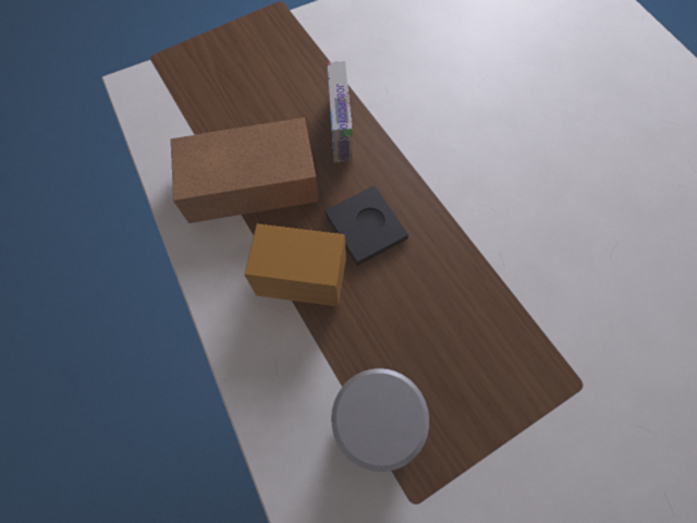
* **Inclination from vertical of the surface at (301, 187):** 0 deg
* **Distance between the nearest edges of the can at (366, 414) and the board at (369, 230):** 5 in
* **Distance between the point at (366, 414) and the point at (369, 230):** 9 in
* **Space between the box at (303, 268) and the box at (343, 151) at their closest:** 5 in
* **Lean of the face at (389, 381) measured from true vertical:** 90 deg
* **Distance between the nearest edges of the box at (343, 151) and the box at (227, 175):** 1 in
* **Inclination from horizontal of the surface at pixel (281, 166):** 0 deg
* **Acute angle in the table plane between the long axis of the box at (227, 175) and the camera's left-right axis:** 11 deg
